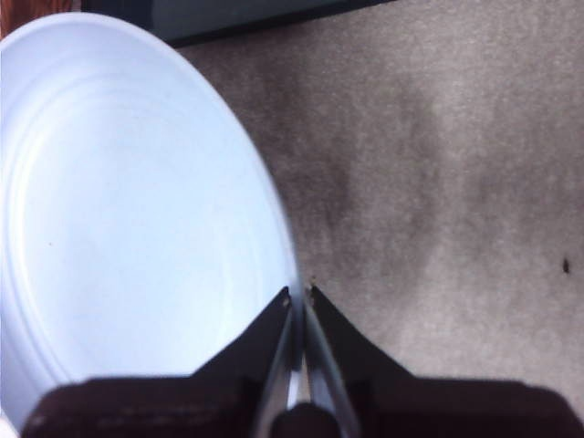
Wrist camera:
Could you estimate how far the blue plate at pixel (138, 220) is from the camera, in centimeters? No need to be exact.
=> approx. 18cm
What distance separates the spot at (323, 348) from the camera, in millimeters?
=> approx. 94mm
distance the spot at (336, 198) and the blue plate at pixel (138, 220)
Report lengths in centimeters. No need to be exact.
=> approx. 10cm
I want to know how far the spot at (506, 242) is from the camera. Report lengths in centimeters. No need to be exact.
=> approx. 17cm
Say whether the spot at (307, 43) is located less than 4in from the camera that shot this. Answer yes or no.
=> no
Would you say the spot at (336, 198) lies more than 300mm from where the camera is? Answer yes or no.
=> no
